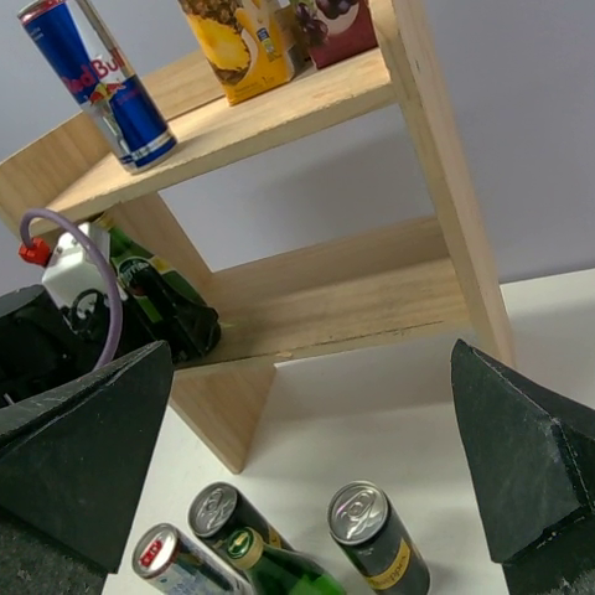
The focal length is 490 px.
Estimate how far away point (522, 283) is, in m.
0.74
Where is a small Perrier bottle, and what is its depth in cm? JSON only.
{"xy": [275, 570], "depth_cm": 39.5}
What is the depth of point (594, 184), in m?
0.64
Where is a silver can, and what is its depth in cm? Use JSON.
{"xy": [165, 560], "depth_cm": 46.3}
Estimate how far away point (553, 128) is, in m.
0.60
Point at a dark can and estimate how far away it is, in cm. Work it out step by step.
Pixel: (367, 529)
Edges: (350, 560), (404, 528)
Apparent size = √((404 - 350)² + (560 - 528)²) = 63 px
True size ≈ 5.4 cm
Distance from the camera = focal length × true size / apparent size = 490 × 5.4 / 63 = 42.0 cm
